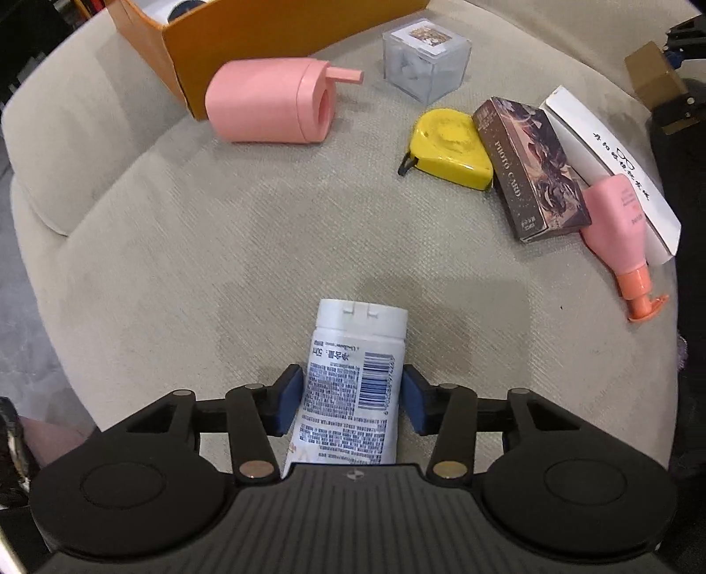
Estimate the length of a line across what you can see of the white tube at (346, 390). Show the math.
True size ≈ 3.9 cm
Opposite edges: (304, 386), (398, 395)
Size in pixels = √((398 − 304)² + (395 − 386)²) = 94 px
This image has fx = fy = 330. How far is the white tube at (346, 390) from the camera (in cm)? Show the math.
Distance = focal length × true size ÷ size in pixels = 330 × 3.9 ÷ 94 = 13.7 cm
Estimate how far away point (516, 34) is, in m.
0.255
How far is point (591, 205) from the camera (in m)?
0.167
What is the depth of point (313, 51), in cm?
23.3
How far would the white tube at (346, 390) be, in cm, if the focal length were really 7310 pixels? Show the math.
Distance = focal length × true size ÷ size in pixels = 7310 × 3.9 ÷ 94 = 303.3 cm
